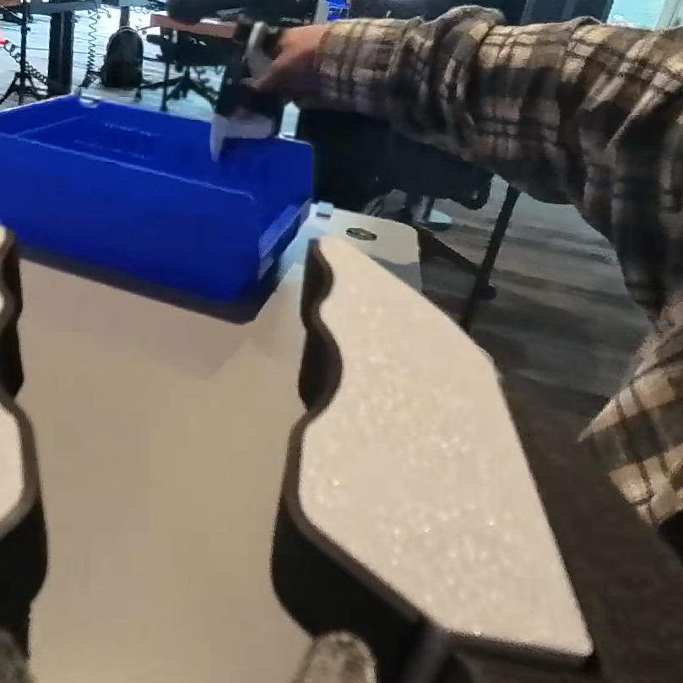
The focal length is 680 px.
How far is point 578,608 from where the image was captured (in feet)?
0.24

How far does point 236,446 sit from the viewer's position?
16.18 inches

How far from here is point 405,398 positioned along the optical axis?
0.09 metres

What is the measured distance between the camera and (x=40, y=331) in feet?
1.51

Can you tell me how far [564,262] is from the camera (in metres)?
3.30

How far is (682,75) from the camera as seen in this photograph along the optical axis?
0.49m

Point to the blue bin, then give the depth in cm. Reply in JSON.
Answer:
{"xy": [131, 221], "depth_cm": 53.7}

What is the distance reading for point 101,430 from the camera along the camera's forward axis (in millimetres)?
389

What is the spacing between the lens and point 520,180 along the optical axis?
599 millimetres
